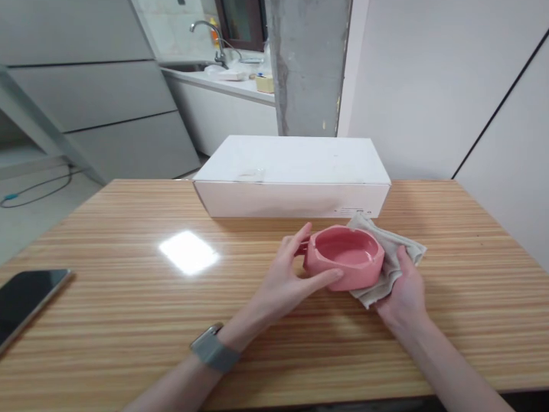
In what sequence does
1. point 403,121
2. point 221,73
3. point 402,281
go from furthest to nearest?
point 221,73 > point 403,121 > point 402,281

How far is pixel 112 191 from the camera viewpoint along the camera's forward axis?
24.91 inches

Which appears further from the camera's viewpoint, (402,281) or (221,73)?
(221,73)

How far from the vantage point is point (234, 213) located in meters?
0.514

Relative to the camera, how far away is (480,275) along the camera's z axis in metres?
0.349

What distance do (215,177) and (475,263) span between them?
487 mm

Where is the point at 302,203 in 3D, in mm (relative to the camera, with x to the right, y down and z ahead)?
(57, -6, 459)

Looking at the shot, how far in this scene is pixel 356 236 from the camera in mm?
368

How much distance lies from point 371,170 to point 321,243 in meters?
0.200

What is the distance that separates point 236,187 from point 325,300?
27.2 cm

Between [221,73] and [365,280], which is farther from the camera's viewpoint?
[221,73]

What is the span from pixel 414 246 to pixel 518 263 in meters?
0.225

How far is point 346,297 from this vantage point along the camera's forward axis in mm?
367

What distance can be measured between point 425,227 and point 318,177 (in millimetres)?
262

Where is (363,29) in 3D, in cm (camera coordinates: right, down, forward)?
(19.8, -54.3, 44.7)

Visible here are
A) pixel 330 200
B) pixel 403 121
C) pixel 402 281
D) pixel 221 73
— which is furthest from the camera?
pixel 221 73

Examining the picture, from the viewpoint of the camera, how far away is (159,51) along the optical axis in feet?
6.910

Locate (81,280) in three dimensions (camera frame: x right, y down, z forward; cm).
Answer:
(-28.4, 14.4, 47.1)

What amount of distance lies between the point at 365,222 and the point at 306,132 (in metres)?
0.561

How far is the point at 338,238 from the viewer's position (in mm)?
377

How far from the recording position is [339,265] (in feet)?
0.989

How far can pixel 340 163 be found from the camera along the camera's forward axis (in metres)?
0.453

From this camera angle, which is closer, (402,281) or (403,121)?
(402,281)
